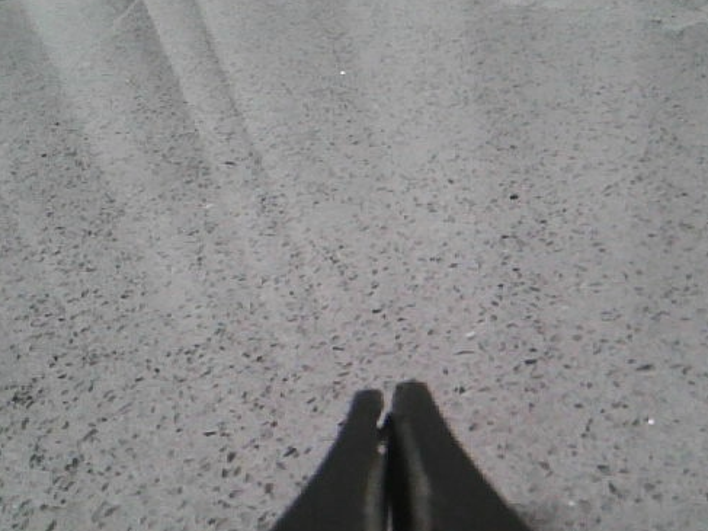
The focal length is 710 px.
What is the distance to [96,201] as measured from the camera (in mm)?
304

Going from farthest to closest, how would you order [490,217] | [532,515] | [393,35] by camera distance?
[393,35], [490,217], [532,515]

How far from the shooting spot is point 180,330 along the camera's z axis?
22.5 centimetres

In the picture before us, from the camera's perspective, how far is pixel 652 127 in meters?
0.275

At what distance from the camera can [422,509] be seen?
0.079m

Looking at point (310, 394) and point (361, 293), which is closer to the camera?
point (310, 394)

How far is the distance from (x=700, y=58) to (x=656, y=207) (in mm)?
126

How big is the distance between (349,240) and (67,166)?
160mm

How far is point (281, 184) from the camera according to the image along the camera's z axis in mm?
289

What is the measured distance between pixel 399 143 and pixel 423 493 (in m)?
0.233

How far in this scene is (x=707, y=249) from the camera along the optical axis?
8.35 inches

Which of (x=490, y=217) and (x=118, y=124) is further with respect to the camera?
(x=118, y=124)

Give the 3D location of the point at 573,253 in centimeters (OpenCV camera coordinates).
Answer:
(6.9, -0.4, 22.1)

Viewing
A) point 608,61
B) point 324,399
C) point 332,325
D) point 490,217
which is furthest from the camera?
point 608,61

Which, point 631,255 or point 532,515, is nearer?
point 532,515

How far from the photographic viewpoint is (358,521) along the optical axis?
76 millimetres

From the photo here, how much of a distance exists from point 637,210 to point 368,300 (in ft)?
0.311

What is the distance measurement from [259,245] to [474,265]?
0.078m

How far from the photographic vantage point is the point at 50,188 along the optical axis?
0.319 metres

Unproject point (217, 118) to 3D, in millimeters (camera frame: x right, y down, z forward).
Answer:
(-67, -72, 352)

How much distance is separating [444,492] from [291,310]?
5.73 inches

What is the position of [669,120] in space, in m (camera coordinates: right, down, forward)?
(0.125, -0.057, 0.277)

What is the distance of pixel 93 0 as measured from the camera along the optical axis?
1.878 feet
